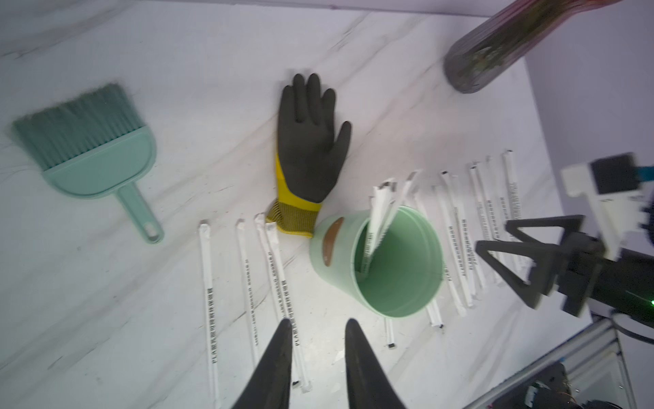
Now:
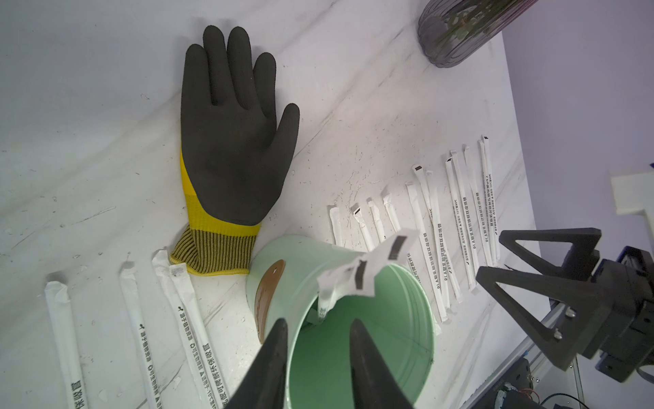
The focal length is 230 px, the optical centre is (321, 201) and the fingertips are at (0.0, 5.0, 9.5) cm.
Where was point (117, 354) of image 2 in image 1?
[231, 277]
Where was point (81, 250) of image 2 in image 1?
[217, 208]
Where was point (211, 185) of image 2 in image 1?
[292, 174]
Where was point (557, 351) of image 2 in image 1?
[527, 295]
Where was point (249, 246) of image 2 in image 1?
[314, 218]
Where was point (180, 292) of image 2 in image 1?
[270, 242]
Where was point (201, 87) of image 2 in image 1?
[290, 111]
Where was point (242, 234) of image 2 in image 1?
[309, 209]
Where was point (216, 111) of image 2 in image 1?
[298, 126]
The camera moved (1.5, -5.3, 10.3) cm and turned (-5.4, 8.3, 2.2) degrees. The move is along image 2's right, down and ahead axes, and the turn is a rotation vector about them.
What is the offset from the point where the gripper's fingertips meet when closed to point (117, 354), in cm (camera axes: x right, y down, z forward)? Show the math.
In image 1: (231, 277)
Lens distortion: small
With the camera's turn undone = (231, 277) rotated by (5.4, -8.3, -2.2) degrees = (196, 262)
Disparity in y = 262 − 354 = -92 px
Pixels from centre = 262 − 201 = 61 px
Depth = (focal length × move down − pixels from centre × move ahead) ÷ disparity = (230 × (-5.3) − 61 × 10.3) ÷ (-92) = (-1219 − 628.3) ÷ (-92) = -1847.3 ÷ (-92) = 20.1 cm
Right of the camera ≈ -17.9 cm
Down from the camera ≈ 12.6 cm
Offset = (right, down, depth) − fingertips = (-17.9, 12.6, 20.1) − (0.0, 5.0, 9.5) = (-17.9, 7.6, 10.6) cm
Would the fingertips close on that exact spot? no
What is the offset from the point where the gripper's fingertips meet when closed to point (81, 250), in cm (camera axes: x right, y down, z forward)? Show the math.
In image 1: (217, 208)
Lens distortion: small
With the camera's turn undone = (217, 208) rotated by (5.4, -8.3, -2.2) degrees = (174, 191)
Disparity in x = 174 − 81 = 93 px
Pixels from centre = 174 − 321 = -147 px
Depth = (focal length × move right − pixels from centre × move ahead) ÷ disparity = (230 × 1.5 − (-147) × 10.3) ÷ 93 = (345 − (-1514.1)) ÷ 93 = 1859.1 ÷ 93 = 20.0 cm
Right of the camera ≈ -21.0 cm
Down from the camera ≈ 4.0 cm
Offset = (right, down, depth) − fingertips = (-21.0, 4.0, 20.0) − (0.0, 5.0, 9.5) = (-21.0, -1.0, 10.5) cm
Would the fingertips close on that exact spot? no
